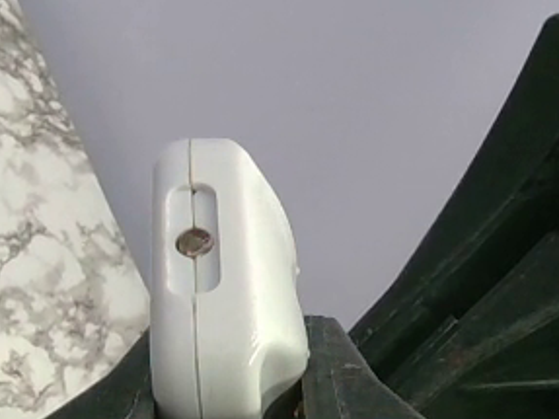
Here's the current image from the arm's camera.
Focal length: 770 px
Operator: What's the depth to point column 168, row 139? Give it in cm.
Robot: about 79.4 cm
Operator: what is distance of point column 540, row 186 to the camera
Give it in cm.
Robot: about 18.3 cm
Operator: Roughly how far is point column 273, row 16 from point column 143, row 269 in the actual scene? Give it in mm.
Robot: about 290 mm
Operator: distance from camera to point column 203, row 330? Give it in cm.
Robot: about 9.6 cm
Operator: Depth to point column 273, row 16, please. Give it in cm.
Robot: about 76.7 cm
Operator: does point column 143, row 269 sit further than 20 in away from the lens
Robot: yes
